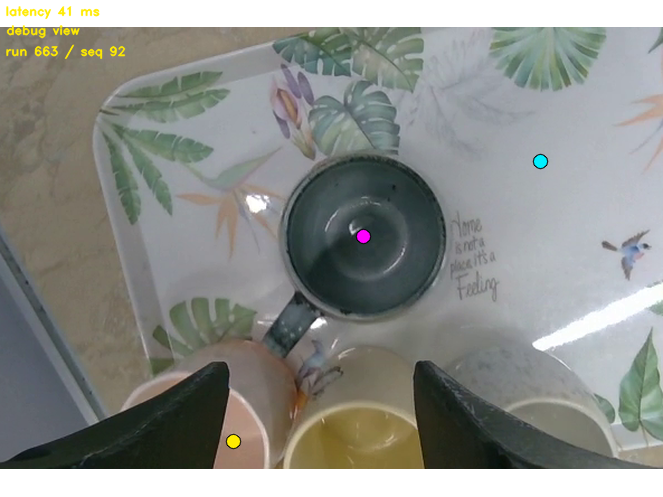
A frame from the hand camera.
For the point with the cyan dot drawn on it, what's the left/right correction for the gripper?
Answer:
13.8 cm right
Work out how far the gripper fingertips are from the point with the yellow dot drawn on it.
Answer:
16.7 cm
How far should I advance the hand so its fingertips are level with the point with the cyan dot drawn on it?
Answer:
17.4 cm
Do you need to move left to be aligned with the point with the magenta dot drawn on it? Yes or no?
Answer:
no
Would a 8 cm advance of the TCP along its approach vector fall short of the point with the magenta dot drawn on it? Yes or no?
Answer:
yes
